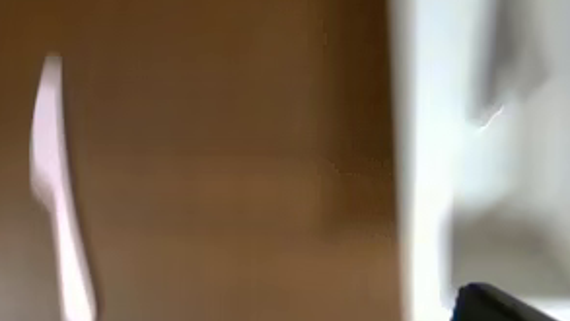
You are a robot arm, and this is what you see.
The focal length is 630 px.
<question>What's the depth of the surface at (82, 154) in this frame?
A) 18.3 cm
B) 4.0 cm
C) 8.6 cm
D) 39.1 cm</question>
<answer>D</answer>
<question>Estimate the camera's range to the surface at (113, 298).
A) 24.9 cm
B) 41.4 cm
C) 15.0 cm</question>
<answer>B</answer>
<question>Range to the surface at (425, 156)?
A) 38.9 cm
B) 84.0 cm</question>
<answer>A</answer>
<question>Need depth of the surface at (463, 41) from the camera.
A) 80.5 cm
B) 37.4 cm
C) 118.1 cm
D) 54.9 cm</question>
<answer>B</answer>
<question>Distance of the surface at (294, 294) from the lens?
A) 81.8 cm
B) 41.1 cm</question>
<answer>B</answer>
<question>Can you estimate how far the surface at (294, 294) is from the surface at (82, 154)?
A) 23.2 cm
B) 15.9 cm</question>
<answer>B</answer>
<question>Between the surface at (463, 41) and the surface at (244, 168), what's the distance?
A) 14.4 cm
B) 8.1 cm</question>
<answer>A</answer>
